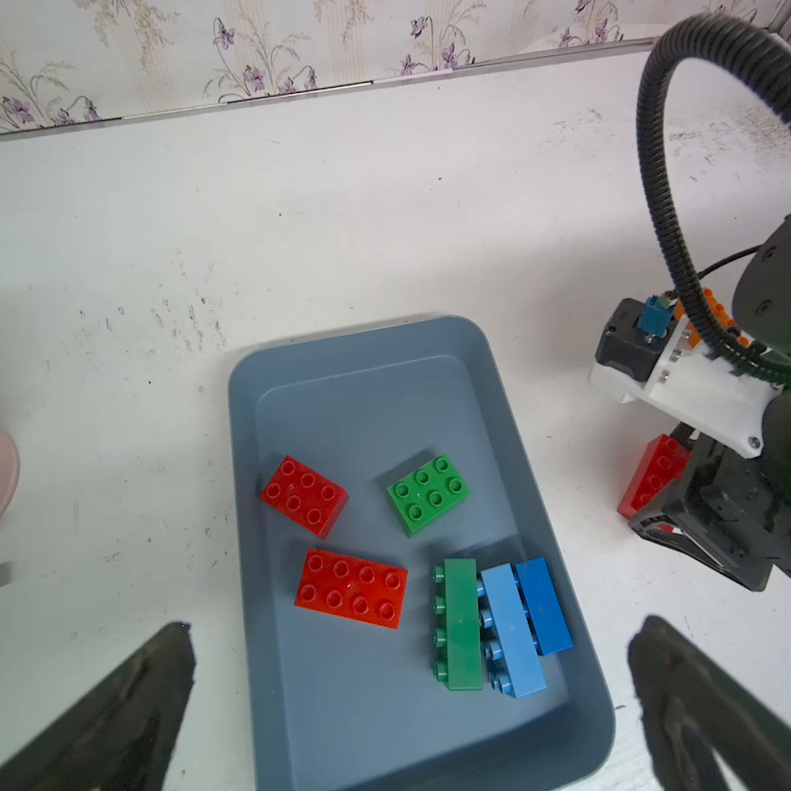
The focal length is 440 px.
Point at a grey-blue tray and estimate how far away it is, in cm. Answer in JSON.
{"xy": [378, 399], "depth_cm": 34.5}
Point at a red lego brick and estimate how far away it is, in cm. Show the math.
Pixel: (355, 588)
Edges: (302, 576), (403, 600)
Apparent size = sqrt((403 - 302)^2 + (600 - 576)^2) = 104 px
True size ≈ 6.2 cm
Distance from the camera = focal length * true size / apparent size = 440 * 6.2 / 104 = 26.2 cm
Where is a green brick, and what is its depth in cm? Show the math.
Pixel: (430, 490)
Edges: (399, 512), (457, 472)
Apparent size = sqrt((457 - 399)^2 + (512 - 472)^2) = 70 px
True size ≈ 4.6 cm
Distance from the camera = focal length * true size / apparent size = 440 * 4.6 / 70 = 28.9 cm
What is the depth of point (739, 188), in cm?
48.3
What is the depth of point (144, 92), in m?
0.471
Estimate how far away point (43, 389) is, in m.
0.330
